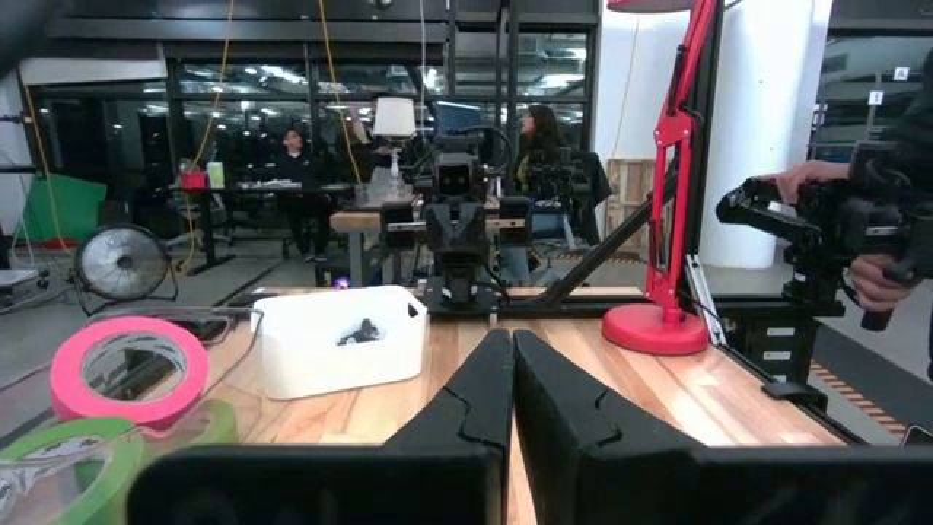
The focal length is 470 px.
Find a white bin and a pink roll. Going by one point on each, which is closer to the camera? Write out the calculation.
White bin: at (312, 366), depth ≈ 51.3 cm
Pink roll: at (69, 385), depth ≈ 37.0 cm
Comparison: 37.0 < 51.3
Closer to the camera: pink roll
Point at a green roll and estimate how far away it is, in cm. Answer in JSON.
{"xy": [105, 479], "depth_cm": 32.1}
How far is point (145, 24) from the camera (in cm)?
423.5
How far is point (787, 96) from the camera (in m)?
3.925
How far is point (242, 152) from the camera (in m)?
4.452
